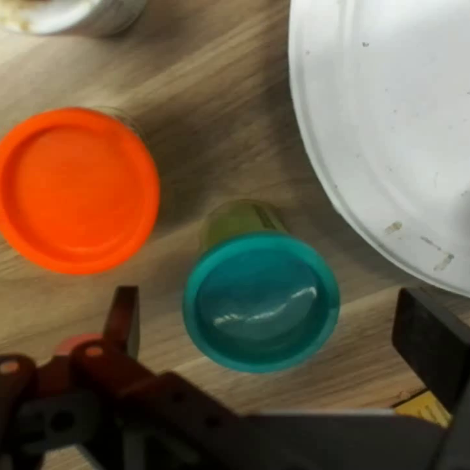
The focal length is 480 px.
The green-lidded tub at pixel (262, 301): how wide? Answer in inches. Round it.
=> 2
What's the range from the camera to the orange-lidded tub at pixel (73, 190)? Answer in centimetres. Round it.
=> 14
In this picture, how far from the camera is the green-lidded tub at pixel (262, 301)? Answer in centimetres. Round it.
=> 16
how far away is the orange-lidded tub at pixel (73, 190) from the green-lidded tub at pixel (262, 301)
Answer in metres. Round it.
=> 0.07
